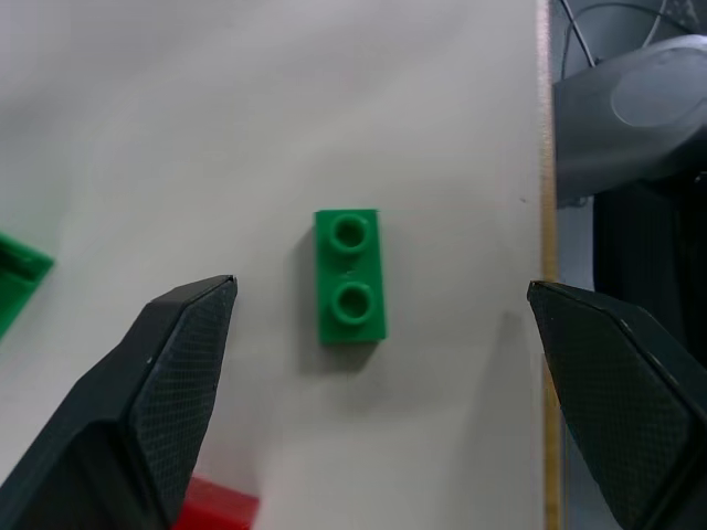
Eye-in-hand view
Suppose a toss meant for the red block at (214, 507) hit the small green studded plastic brick at (347, 240) instead. Did it go wide to the right or left of the target, as seen by the camera? Right
Turn this photo 90° to the right: does the red block at (214, 507) end up below or above the small green studded plastic brick at (347, 240)? Above
